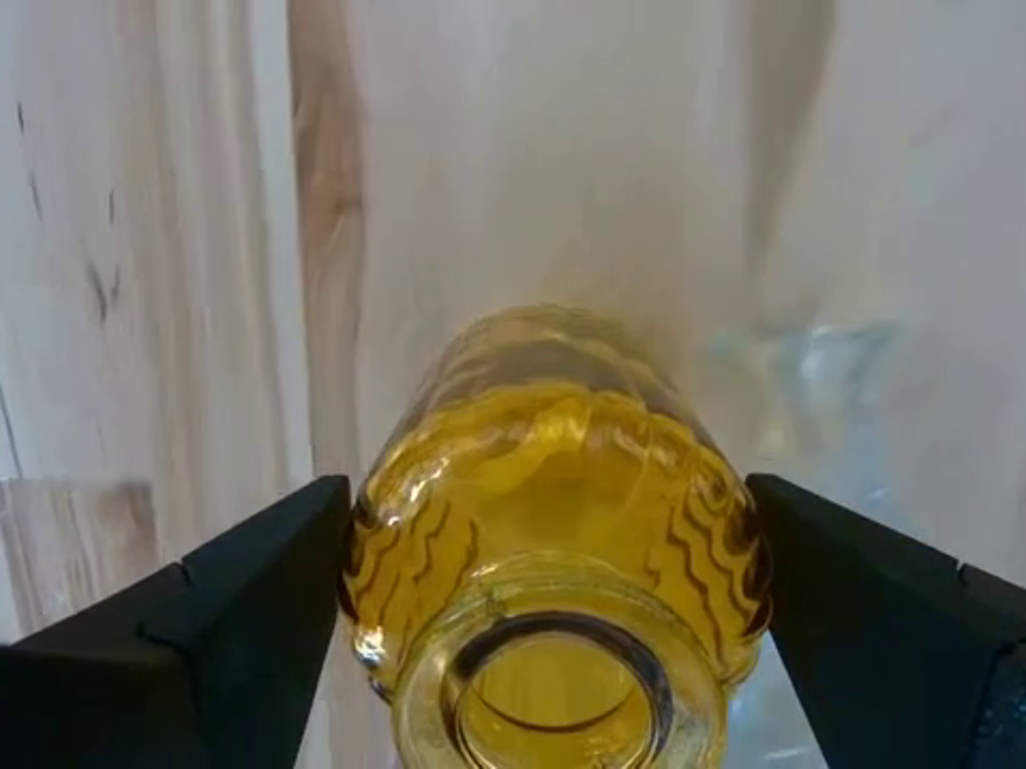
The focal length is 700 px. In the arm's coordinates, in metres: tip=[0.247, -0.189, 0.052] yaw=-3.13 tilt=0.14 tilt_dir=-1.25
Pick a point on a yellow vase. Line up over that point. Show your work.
Yellow vase: pixel (557, 579)
Where the gripper would land: (557, 510)
Offset right in the picture: about -0.001 m
Offset up in the picture: about 0.001 m
Picture right, in the arm's axes = (cos(yaw), sin(yaw)) = (cos(-3.13), sin(-3.13)) = (-1.000, -0.012)
Picture up, in the arm's axes = (-sin(yaw), cos(yaw)) = (0.012, -1.000)
Move = offset right * picture right + offset up * picture up = -0.001 * (-1.000, -0.012) + 0.001 * (0.012, -1.000) = (0.001, -0.001) m
New position = tip + move = (0.247, -0.189) + (0.001, -0.001) = (0.248, -0.190) m
Length of the move = sqrt(0.001^2 + (-0.001)^2) = 0.001 m
Already lined up (within 0.02 m)? 0.001 < 0.02, so yes
